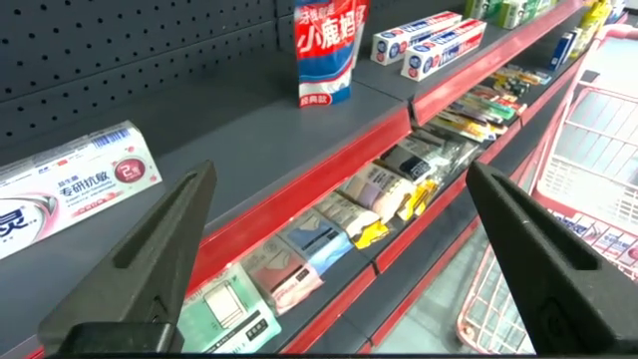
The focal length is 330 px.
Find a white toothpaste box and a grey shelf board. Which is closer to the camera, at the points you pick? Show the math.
White toothpaste box: at (65, 183), depth: about 30.4 cm
Grey shelf board: at (226, 119), depth: about 45.4 cm
Comparison: 30.4 < 45.4
Closer: white toothpaste box
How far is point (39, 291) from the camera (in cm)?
27.6
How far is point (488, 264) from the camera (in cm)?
130.7
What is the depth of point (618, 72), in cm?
267.9
